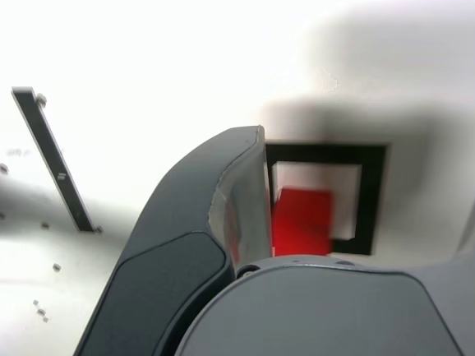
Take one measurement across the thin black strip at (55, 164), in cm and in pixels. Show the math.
Actual size ~ 14.9 cm
Edges: (20, 87), (85, 231)
Size in the image = sqrt((85 - 20)**2 + (231 - 87)**2) = 158 px
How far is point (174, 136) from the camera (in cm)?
24.6
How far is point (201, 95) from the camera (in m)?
0.226
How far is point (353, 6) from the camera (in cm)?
18.0
